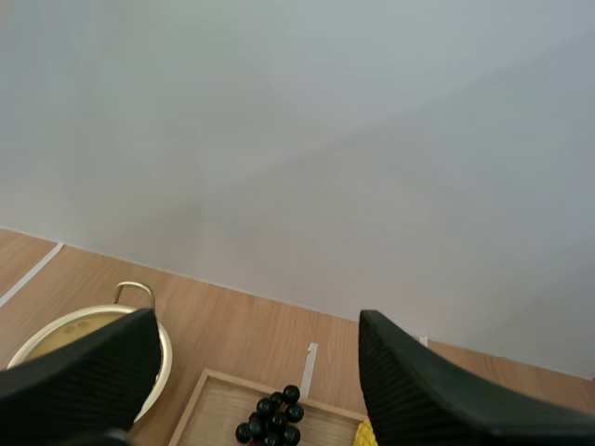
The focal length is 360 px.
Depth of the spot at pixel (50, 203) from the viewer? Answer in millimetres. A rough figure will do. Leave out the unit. 545
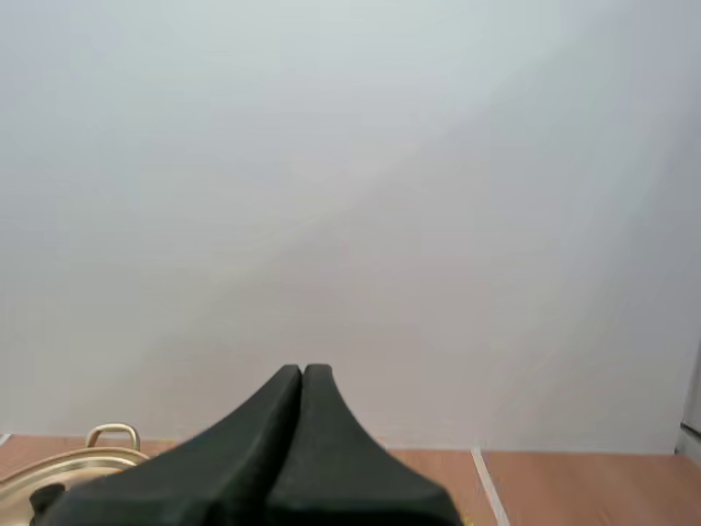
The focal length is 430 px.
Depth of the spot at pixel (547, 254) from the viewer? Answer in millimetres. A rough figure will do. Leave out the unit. 481
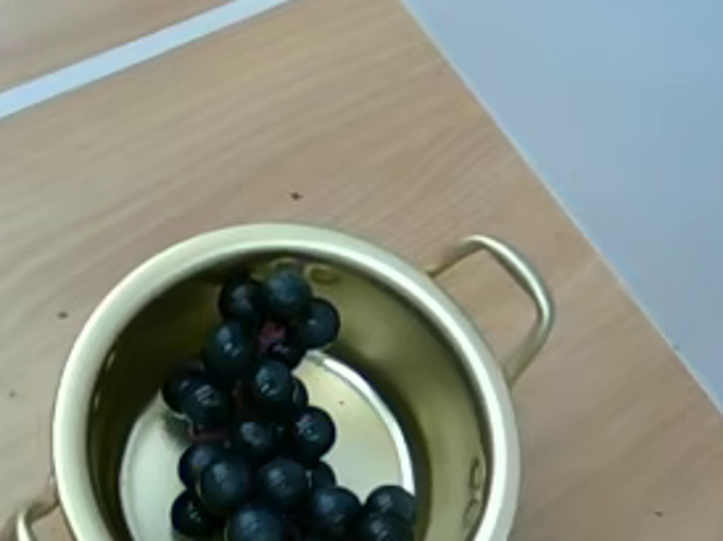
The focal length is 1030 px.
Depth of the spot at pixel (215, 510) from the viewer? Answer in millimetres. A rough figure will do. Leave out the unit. 363
